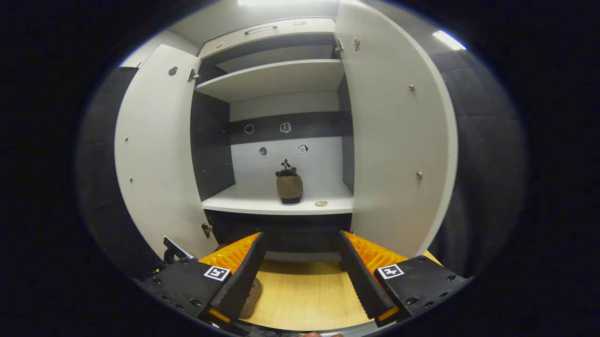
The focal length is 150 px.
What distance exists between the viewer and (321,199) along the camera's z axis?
1.439 ft

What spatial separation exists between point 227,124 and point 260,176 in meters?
0.315

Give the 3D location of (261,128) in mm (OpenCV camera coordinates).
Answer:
(-166, -209, 608)

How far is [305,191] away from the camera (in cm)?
52.4

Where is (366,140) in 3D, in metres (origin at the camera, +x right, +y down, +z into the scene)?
(0.122, -0.066, 0.252)

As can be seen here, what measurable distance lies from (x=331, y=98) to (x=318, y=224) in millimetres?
601

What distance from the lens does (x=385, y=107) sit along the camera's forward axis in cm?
16.5

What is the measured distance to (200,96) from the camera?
1.225 feet

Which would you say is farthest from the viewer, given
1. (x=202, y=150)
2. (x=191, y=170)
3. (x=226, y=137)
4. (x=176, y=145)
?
(x=226, y=137)

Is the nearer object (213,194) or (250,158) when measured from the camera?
(213,194)

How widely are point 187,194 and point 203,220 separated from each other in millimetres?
115

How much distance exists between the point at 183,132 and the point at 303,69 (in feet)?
1.348

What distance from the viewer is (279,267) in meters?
0.465

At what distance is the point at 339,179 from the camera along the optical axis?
625 mm

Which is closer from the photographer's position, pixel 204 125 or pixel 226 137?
pixel 204 125

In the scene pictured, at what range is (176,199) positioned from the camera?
0.952 ft

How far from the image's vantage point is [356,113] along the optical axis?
0.274 m

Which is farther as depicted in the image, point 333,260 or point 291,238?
point 291,238

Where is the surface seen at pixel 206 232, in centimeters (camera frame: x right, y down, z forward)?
(-30.8, 22.8, 38.2)

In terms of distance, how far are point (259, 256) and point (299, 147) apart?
53.8 centimetres

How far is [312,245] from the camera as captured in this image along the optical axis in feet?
1.502

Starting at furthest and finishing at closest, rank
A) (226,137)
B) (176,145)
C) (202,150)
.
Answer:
(226,137)
(202,150)
(176,145)

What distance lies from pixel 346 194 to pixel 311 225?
0.778 ft
